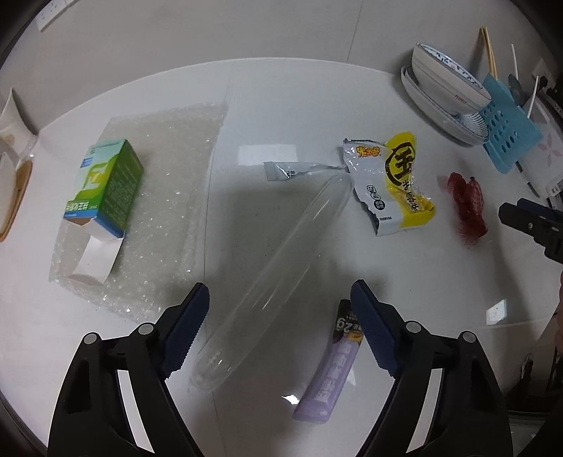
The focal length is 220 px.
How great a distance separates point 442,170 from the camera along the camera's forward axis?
8.14 inches

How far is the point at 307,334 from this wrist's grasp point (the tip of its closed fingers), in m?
0.044

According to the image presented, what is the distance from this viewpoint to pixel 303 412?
115 millimetres

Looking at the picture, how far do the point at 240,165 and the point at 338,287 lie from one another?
0.133 m

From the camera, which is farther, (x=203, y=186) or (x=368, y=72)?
(x=368, y=72)

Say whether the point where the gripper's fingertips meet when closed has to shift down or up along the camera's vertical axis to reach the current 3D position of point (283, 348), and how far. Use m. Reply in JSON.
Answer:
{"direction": "down", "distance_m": 0.048}

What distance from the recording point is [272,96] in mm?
228

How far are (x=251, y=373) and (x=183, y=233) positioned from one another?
0.118 metres

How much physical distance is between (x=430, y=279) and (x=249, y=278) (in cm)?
15.9

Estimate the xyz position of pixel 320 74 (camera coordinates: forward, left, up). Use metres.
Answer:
(0.258, -0.062, 0.234)

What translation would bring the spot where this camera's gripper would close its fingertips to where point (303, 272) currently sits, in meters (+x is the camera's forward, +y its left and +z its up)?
(0.026, -0.018, 0.004)

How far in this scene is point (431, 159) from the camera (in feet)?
0.690

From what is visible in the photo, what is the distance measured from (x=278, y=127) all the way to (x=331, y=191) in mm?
90

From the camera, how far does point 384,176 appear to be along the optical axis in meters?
0.179

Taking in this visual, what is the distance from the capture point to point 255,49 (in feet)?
0.828

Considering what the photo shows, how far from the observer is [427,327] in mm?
142

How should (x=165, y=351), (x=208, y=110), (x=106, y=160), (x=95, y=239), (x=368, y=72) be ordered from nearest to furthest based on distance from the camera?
(x=165, y=351), (x=106, y=160), (x=95, y=239), (x=208, y=110), (x=368, y=72)

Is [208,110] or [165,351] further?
[208,110]

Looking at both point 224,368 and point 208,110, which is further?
point 208,110

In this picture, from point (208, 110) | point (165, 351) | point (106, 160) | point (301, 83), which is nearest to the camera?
point (165, 351)

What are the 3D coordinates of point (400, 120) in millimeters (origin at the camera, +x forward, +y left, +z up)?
(232, -163, 149)

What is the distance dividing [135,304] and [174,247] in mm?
58

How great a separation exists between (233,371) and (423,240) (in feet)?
0.642

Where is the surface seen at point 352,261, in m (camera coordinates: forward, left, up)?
(0.161, -0.057, -0.024)

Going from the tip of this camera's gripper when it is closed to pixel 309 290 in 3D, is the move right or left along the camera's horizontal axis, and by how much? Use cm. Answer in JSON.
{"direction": "right", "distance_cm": 2.2}

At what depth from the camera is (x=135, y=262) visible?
14.9cm

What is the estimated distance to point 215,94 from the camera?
0.746ft
